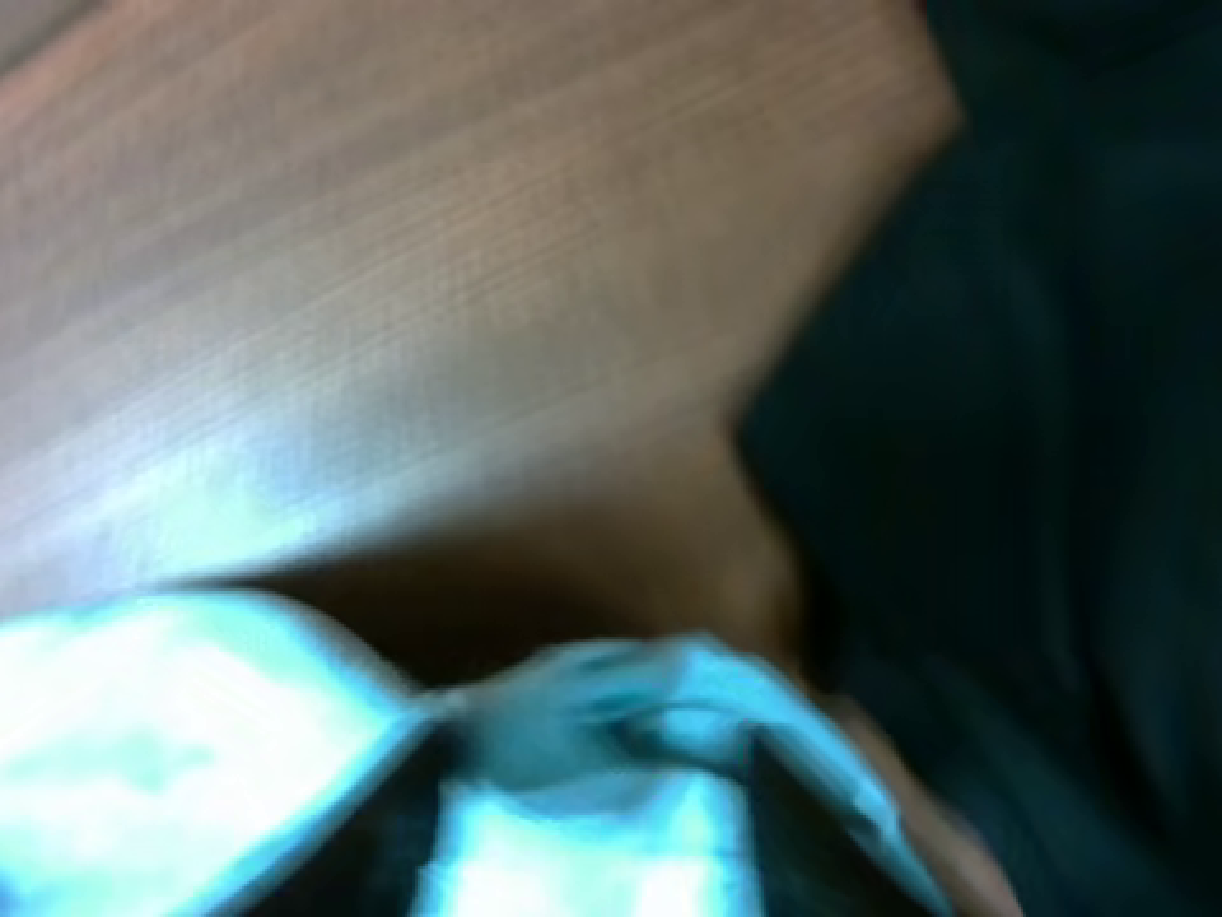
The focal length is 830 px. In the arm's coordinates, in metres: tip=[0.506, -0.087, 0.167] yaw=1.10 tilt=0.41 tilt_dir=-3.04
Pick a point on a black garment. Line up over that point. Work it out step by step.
Black garment: at (1078, 431)
Going straight down, the gripper lands at: (723, 518)
Error right in the image ≈ 0.102 m
Error up in the image ≈ 0.032 m
Image right, in the arm's axes = (cos(yaw), sin(yaw)) = (cos(1.10), sin(1.10)) = (0.454, 0.891)
Image up, in the arm's axes = (-sin(yaw), cos(yaw)) = (-0.891, 0.454)
Move = error right × image right + error up × image up = 0.102 × (0.454, 0.891) + 0.032 × (-0.891, 0.454) = (0.018, 0.105) m
Target = tip + move = (0.506, -0.087) + (0.018, 0.105) = (0.524, 0.018) m
Length of the move = √(0.018² + 0.105²) = 0.107 m
Lined up before moving (within 0.02 m)? 0.107 ≥ 0.02, so no
